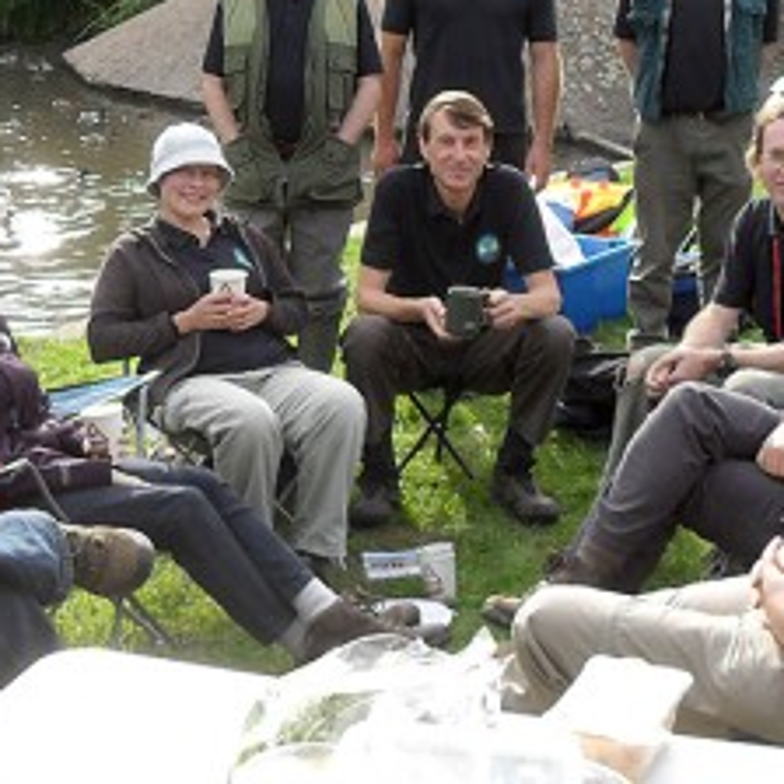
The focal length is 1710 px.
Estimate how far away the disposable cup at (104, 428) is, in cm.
448.4
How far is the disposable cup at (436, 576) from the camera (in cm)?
455.9
